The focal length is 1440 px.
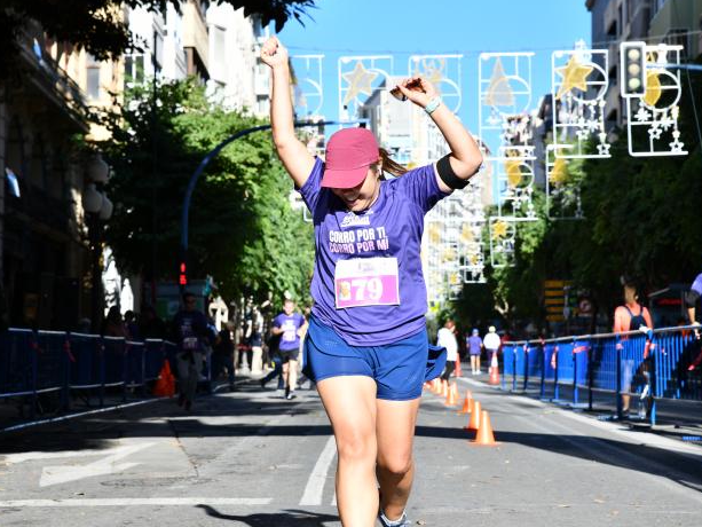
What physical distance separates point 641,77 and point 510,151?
101 feet

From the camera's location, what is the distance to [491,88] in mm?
33591

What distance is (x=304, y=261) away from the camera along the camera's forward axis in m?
58.1

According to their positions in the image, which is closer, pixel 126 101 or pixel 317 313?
pixel 317 313

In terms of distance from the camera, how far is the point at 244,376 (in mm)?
52888

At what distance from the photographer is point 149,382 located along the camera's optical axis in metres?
28.9

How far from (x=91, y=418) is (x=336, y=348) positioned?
44.3ft

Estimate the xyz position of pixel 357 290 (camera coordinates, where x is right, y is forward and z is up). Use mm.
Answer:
(27, 5768, -108)

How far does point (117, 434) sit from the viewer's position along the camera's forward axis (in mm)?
15279

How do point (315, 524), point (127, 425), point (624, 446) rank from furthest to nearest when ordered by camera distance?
point (127, 425), point (624, 446), point (315, 524)

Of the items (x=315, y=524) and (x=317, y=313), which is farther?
(x=315, y=524)

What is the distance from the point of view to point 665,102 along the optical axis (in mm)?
40100

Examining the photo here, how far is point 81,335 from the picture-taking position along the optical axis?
1954cm

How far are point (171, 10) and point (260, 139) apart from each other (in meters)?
20.2

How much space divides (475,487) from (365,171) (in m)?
4.43

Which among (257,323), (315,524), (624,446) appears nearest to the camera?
(315,524)

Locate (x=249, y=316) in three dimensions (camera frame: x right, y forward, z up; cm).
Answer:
(-548, 7733, -287)

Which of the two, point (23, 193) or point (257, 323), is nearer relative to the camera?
point (23, 193)

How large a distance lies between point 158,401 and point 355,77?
10.5m

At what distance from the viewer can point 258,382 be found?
44.5m

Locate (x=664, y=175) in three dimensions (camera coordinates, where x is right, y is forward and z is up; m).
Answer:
(8.34, 38.50, 2.33)

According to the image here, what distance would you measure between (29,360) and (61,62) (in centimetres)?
2751

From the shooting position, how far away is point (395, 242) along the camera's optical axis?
5862 mm
